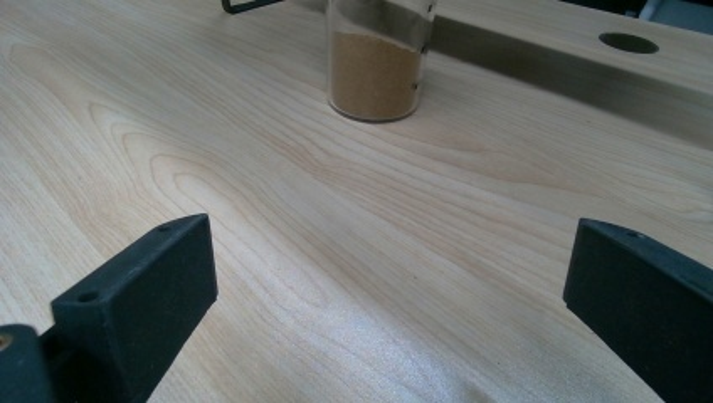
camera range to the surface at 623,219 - 14 centimeters
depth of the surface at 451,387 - 9 centimeters
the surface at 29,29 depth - 26 centimeters
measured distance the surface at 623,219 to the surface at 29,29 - 38 centimeters
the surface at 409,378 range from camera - 9 centimeters
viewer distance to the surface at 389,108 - 18 centimeters
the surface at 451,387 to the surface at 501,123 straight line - 13 centimeters
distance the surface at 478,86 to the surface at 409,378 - 17 centimeters
